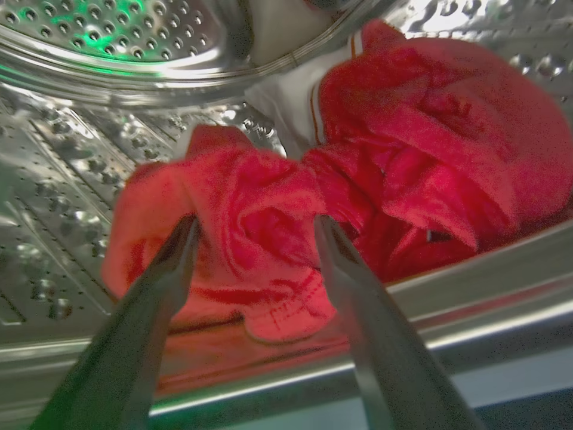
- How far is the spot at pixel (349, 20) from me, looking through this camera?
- It's roughly 30.5 cm from the lens.
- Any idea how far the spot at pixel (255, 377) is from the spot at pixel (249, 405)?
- Around 0.9 cm, point to point.
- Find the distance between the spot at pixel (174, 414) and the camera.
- Maybe 10.0 cm.
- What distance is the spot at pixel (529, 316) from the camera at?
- That's 10.2 cm.
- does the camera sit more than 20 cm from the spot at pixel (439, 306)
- No
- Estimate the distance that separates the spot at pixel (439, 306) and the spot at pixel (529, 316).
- Best guess: 2.7 cm.
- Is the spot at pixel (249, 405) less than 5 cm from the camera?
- No
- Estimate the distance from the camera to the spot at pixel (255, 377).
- Maybe 10.9 cm.
